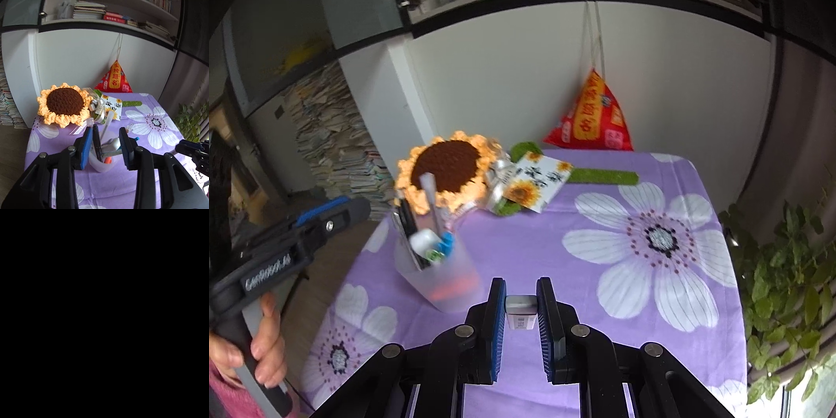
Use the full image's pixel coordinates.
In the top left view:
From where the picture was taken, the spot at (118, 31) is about 48.0 centimetres away.
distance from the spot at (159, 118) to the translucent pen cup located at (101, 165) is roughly 35.1 centimetres
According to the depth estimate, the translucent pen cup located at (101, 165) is 16.0 centimetres from the camera.
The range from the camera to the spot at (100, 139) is 19.2 centimetres.
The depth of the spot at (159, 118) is 39.7 centimetres.
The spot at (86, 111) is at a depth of 33.4 centimetres.
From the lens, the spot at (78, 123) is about 27.9 centimetres away.
